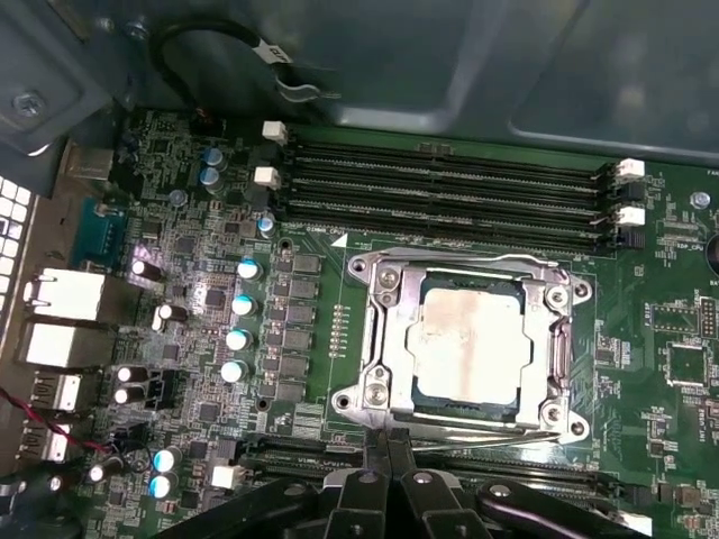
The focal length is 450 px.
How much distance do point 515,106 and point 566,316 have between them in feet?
0.286

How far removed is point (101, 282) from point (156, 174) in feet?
0.201

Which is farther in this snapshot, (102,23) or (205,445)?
(205,445)

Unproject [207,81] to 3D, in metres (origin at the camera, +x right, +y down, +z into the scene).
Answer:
(-0.061, -0.078, 0.178)

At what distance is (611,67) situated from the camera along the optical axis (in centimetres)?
14.8

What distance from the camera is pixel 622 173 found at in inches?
7.12

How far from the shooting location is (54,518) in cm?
16.6

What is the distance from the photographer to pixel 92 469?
164 millimetres

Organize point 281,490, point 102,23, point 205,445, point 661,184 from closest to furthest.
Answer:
1. point 281,490
2. point 102,23
3. point 205,445
4. point 661,184

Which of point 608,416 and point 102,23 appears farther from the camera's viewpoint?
point 608,416

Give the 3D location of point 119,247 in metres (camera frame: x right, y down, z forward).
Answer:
(-0.103, -0.012, 0.190)

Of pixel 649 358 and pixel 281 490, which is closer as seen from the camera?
pixel 281 490

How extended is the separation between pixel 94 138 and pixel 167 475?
140mm

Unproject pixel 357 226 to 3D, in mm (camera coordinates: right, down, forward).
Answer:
(0, -21, 191)

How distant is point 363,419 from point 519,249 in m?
0.097

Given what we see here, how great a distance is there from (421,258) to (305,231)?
0.051 metres

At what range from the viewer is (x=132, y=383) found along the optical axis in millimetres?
174

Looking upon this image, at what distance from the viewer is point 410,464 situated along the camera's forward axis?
0.404 feet

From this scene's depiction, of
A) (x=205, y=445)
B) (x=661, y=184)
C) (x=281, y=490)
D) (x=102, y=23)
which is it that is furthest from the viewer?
(x=661, y=184)

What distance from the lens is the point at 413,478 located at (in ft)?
0.361

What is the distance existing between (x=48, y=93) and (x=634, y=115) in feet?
0.674

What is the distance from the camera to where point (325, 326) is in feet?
0.610

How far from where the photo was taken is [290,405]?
7.08 inches
